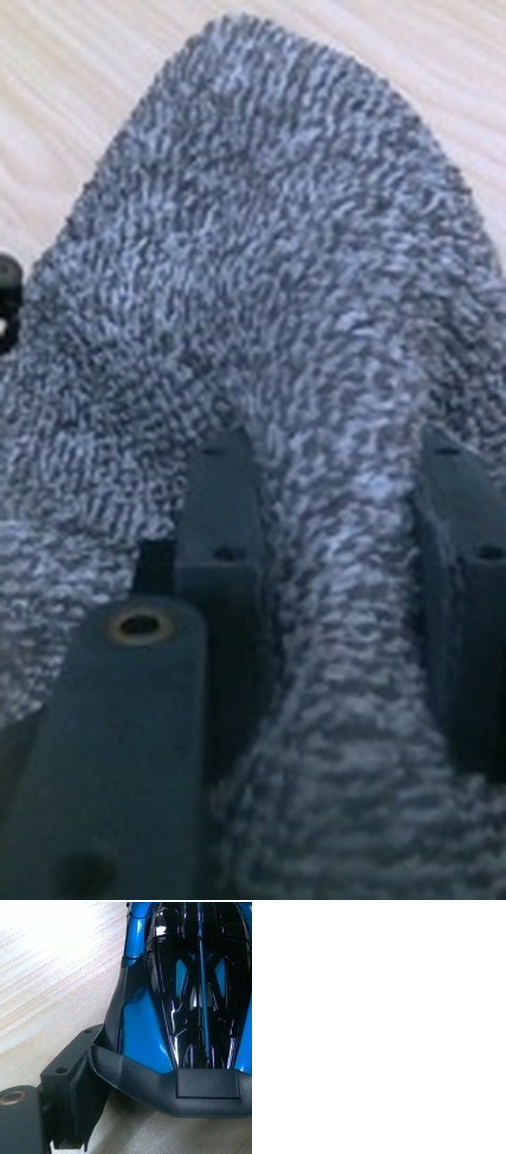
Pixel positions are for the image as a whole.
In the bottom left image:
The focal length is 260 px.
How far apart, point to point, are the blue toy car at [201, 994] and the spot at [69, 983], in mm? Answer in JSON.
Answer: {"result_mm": 80}
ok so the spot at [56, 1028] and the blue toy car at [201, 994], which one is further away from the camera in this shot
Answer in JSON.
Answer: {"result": "spot at [56, 1028]"}
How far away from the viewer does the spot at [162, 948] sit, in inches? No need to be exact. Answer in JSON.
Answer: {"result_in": 3}
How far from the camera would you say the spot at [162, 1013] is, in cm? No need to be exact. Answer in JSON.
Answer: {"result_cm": 8}
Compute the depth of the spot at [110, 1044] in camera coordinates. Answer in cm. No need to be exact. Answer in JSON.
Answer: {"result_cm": 8}
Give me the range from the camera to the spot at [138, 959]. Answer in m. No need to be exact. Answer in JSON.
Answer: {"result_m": 0.09}
